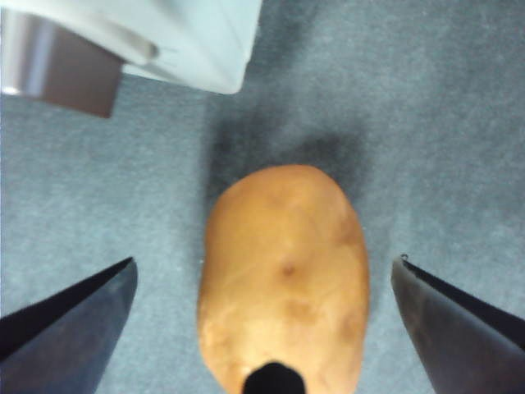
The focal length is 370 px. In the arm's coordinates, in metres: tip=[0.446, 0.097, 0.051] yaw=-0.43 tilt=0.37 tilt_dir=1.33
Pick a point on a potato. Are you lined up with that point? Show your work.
Potato: at (283, 280)
Going straight down, the gripper lands at: (268, 267)
Error right in the image ~ 0.005 m
Error up in the image ~ 0.003 m
Image right, in the arm's axes = (cos(yaw), sin(yaw)) = (cos(-0.43), sin(-0.43)) = (0.909, -0.417)
Image up, in the arm's axes = (-sin(yaw), cos(yaw)) = (0.417, 0.909)
Move = error right * image right + error up * image up = 0.005 * (0.909, -0.417) + 0.003 * (0.417, 0.909) = (0.006, 0.001) m
New position = tip + move = (0.446, 0.097) + (0.006, 0.001) = (0.452, 0.098) m
Length of the move = sqrt(0.006**2 + 0.001**2) = 0.006 m
Lined up (within 0.02 m)? 0.006 < 0.02, so yes
